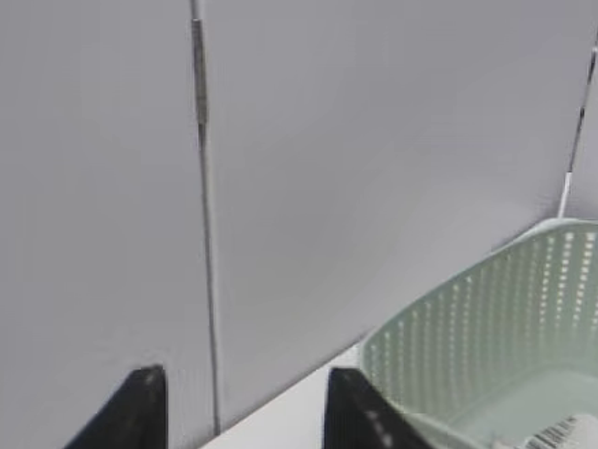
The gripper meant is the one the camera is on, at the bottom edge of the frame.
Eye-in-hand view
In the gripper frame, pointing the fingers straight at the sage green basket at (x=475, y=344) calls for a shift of 0.134 meters to the right and 0.116 meters down.
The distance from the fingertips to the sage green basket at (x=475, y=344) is 0.292 meters.
